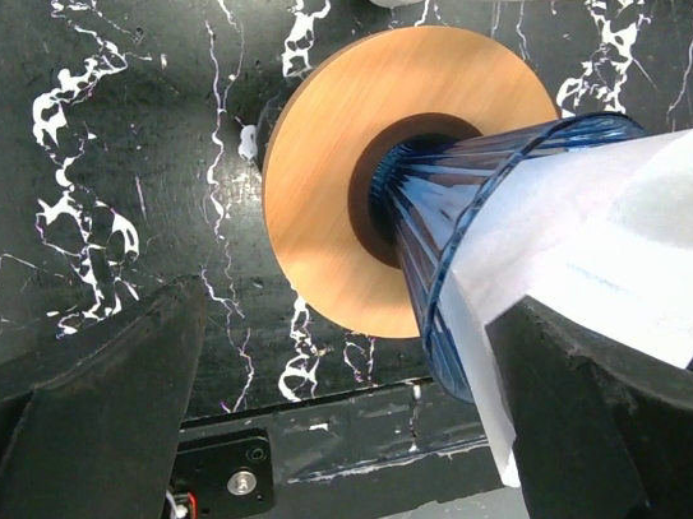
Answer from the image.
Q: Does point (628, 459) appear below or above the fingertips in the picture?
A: below
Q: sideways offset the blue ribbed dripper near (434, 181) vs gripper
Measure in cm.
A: right: 2.7 cm
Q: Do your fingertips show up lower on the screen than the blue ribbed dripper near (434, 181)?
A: yes
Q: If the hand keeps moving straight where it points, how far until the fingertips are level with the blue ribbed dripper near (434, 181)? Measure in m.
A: 0.032 m
